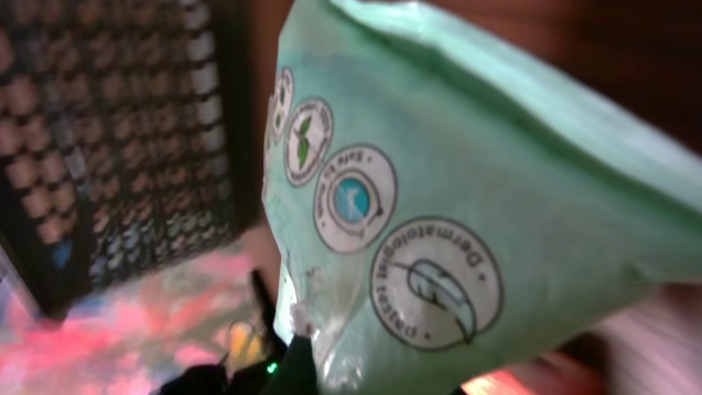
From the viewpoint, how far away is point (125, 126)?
14.37 inches

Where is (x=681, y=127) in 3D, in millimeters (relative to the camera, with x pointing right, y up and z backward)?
(74, 16, -79)

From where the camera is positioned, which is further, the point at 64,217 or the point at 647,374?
the point at 64,217

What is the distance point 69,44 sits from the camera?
311 mm

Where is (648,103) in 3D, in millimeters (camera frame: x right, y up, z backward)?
(70, 22, -84)

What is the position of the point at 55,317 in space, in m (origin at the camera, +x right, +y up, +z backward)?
(-0.336, -0.136, -0.401)

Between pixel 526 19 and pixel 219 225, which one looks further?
pixel 219 225

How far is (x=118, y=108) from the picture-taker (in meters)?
0.35

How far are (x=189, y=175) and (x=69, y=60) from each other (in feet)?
0.52

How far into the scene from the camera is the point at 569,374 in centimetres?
11.2

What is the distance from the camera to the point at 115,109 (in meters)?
0.35

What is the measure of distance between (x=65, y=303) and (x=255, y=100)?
324 mm

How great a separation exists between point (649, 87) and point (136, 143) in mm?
422

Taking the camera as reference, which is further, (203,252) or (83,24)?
(203,252)

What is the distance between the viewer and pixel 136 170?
15.46 inches

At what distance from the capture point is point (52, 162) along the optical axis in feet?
1.13

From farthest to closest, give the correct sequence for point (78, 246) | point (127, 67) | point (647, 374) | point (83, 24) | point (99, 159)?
point (78, 246)
point (99, 159)
point (127, 67)
point (83, 24)
point (647, 374)

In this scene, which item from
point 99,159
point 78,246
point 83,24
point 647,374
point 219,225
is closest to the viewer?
point 647,374

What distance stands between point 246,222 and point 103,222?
0.17 meters

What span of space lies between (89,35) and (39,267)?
244 mm

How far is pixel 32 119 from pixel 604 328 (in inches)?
17.16

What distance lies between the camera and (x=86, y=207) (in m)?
0.38

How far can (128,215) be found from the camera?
0.41m
